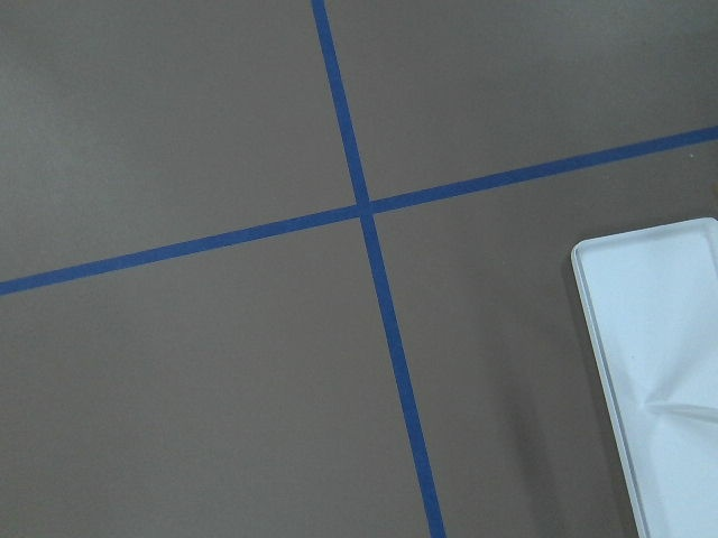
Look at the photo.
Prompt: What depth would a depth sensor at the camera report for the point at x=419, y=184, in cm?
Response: 38.9 cm

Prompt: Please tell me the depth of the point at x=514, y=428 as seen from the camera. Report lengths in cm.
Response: 36.0 cm

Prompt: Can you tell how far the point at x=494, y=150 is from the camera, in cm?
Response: 39.0 cm

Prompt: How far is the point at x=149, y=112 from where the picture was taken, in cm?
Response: 40.8 cm

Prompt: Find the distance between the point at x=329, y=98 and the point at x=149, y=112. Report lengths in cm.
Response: 14.1 cm

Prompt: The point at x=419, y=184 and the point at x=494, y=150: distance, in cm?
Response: 6.2 cm

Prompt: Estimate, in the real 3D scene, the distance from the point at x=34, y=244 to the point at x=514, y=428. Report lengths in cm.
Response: 37.9 cm

